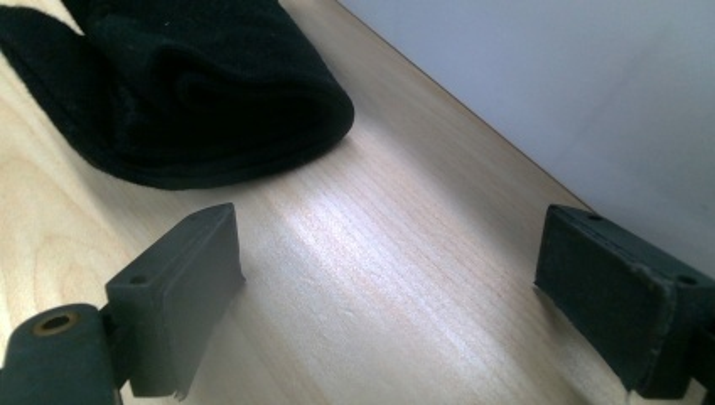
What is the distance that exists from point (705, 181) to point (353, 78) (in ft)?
0.346

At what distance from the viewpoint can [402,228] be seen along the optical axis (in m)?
0.108

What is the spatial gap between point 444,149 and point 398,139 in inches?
0.61

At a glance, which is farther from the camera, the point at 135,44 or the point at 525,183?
the point at 525,183

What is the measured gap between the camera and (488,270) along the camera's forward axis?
102 millimetres

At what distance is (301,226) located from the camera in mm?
108

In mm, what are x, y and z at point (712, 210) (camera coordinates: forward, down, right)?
(83, 2, 81)

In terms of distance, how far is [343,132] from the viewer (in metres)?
0.118

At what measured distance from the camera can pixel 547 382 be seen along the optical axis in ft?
0.290

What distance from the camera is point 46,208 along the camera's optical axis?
0.362ft

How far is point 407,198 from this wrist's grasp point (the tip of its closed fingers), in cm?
1.0

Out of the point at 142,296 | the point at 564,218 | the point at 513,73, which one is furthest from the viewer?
the point at 513,73

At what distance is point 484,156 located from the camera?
12.0cm

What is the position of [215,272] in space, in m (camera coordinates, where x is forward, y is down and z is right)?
(0.076, 0.015, -0.029)

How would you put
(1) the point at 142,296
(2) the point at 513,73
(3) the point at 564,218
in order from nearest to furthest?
1. (1) the point at 142,296
2. (3) the point at 564,218
3. (2) the point at 513,73

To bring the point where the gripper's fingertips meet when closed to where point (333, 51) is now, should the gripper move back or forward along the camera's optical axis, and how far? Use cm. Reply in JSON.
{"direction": "forward", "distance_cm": 3.2}

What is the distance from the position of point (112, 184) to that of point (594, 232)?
0.432 ft

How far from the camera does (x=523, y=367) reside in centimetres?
9.0

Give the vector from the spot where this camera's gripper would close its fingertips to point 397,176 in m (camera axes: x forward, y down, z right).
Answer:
(0.004, -0.015, 0.004)

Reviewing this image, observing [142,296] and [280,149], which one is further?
[280,149]

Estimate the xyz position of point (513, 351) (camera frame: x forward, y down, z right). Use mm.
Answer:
(92, 38, 39)

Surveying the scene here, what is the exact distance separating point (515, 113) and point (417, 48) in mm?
43

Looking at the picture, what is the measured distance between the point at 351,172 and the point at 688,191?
0.280ft

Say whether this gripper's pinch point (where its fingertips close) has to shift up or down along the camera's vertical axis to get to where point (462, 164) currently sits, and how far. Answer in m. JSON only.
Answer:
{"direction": "up", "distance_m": 0.019}

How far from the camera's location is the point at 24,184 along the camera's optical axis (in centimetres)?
11.4

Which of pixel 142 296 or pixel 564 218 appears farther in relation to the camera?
pixel 564 218

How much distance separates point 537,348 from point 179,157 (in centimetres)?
10.6
